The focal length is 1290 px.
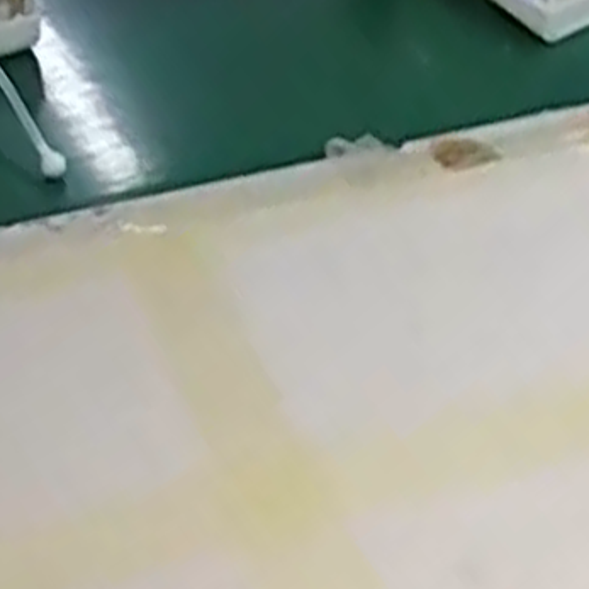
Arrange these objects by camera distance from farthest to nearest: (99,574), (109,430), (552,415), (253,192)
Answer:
(253,192) > (552,415) > (109,430) > (99,574)

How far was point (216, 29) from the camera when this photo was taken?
1.036 meters

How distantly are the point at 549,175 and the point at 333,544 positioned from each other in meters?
0.316

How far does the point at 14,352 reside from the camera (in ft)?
1.925

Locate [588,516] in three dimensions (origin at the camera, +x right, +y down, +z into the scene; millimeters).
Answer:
(130, 100, 588)

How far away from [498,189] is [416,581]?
0.972 ft

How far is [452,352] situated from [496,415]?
42 mm

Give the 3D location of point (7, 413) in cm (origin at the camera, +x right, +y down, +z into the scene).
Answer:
(-12.8, 5.3, 56.6)

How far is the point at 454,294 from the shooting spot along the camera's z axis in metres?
0.691

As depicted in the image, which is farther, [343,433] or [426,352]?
[426,352]

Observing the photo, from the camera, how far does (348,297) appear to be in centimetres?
66.0

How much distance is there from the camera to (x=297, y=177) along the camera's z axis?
0.765m

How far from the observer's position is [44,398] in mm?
572

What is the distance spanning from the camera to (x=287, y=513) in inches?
21.83

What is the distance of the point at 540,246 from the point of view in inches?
28.81

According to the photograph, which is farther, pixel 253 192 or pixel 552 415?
pixel 253 192

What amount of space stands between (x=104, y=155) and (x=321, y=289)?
0.693ft

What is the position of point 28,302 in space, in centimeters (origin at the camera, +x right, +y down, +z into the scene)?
(-12.9, 0.4, 62.1)

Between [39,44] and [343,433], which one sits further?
[39,44]

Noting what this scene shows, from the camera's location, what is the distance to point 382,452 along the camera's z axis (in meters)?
0.591

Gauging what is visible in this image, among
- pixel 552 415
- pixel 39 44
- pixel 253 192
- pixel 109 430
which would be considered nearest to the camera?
pixel 109 430

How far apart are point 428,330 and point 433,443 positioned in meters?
0.080

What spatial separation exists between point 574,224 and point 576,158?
5.9 cm
